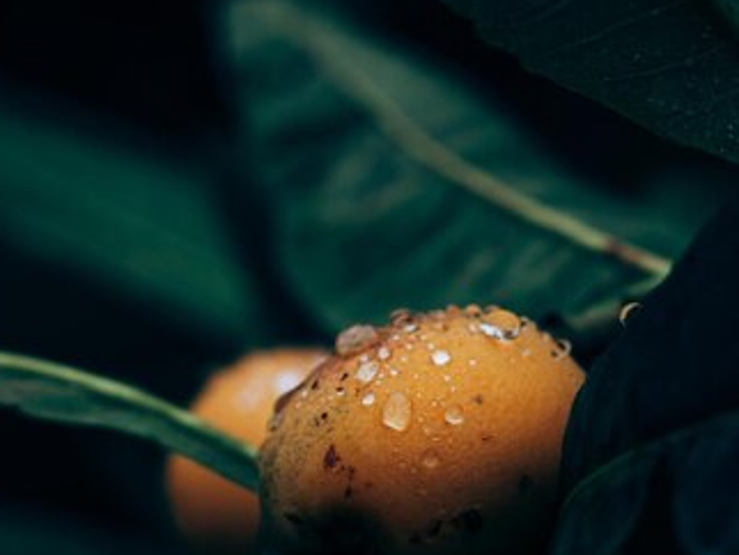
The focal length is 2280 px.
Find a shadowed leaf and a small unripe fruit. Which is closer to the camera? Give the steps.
Shadowed leaf: at (421, 184), depth ≈ 23.6 cm
Small unripe fruit: at (421, 448), depth ≈ 17.4 cm
Compare the depths: 17.4 < 23.6
Closer: small unripe fruit
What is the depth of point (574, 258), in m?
0.213
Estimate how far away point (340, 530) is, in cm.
17.6
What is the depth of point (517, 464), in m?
0.176
